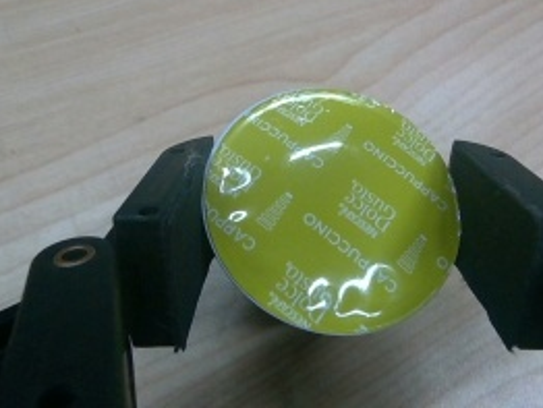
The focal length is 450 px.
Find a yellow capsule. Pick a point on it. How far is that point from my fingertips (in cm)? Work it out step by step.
Where the fingertips would meet: at (331, 185), depth ≈ 11.2 cm
Yellow capsule: at (330, 210), depth ≈ 7.9 cm
Ahead = object depth − fingertip depth = 7.9 − 11.2 = -3.3 cm
Right of the fingertips ≈ -0.3 cm
Down from the fingertips ≈ 0.2 cm
Total distance = √(ahead² + right² + down²) = √((-3.3)² + (-0.3)² + 0.2²) = 3.3 cm
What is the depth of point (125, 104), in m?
0.157
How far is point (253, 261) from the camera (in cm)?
7.6
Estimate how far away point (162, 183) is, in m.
0.078
